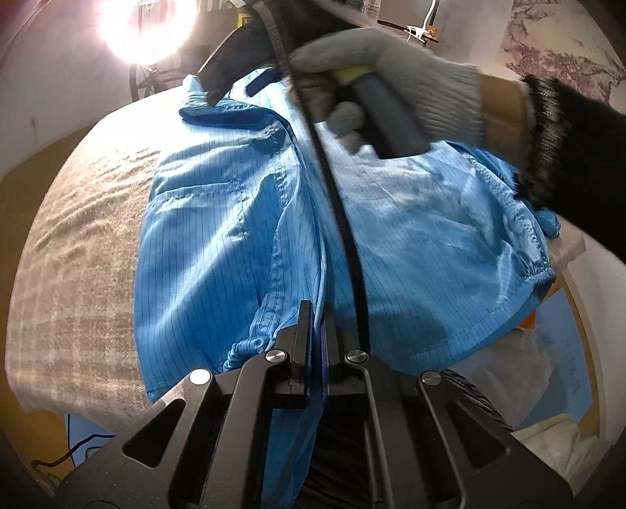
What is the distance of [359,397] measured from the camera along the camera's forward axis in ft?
0.217

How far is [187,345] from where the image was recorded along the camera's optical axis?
0.114 metres

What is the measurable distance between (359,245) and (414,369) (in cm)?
10.3

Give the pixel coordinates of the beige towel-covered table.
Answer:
[78, 243]

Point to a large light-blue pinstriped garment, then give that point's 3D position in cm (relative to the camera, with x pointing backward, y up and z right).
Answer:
(235,219), at (-16.9, 2.1, -5.8)

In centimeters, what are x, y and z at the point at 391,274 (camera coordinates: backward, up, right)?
(-17.6, -2.0, 5.8)

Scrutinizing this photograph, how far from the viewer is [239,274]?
0.479ft

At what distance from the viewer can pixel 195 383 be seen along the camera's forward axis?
6.1cm

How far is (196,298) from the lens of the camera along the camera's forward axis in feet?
0.415

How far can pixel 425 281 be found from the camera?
174 mm

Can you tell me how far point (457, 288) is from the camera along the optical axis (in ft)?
0.567

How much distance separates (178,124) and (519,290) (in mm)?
432

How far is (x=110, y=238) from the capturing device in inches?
6.91

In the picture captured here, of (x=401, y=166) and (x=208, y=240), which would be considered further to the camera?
(x=401, y=166)

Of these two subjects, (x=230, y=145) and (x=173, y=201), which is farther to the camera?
(x=230, y=145)

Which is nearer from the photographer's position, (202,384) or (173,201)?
(202,384)

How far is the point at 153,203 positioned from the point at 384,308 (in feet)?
0.672

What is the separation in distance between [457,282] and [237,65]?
0.794 feet

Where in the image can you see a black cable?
[344,219]

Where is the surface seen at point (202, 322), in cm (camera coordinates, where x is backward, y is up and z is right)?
(-12.4, -4.2, -6.5)
